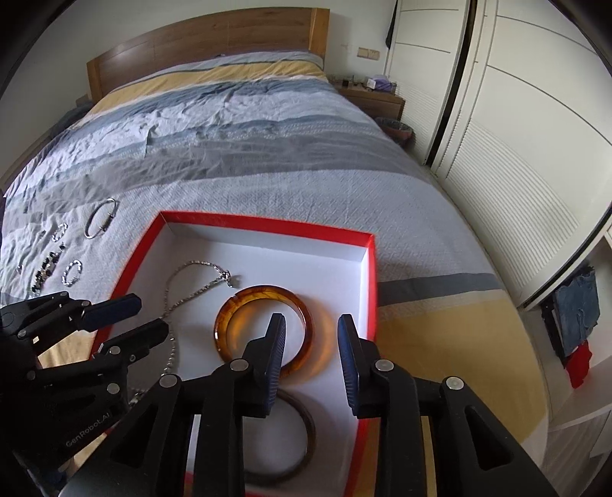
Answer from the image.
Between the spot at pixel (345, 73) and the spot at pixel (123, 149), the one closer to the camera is the spot at pixel (123, 149).
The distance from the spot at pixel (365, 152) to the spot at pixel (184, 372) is 384 millimeters.
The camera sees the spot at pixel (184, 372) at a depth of 145 millimeters.
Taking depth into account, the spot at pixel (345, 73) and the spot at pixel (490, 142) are 1205 millimeters apart.
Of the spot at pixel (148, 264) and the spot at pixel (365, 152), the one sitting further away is the spot at pixel (365, 152).
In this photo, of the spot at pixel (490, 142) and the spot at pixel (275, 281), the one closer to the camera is the spot at pixel (275, 281).
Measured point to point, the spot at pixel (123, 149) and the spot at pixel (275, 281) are 542 millimeters apart.
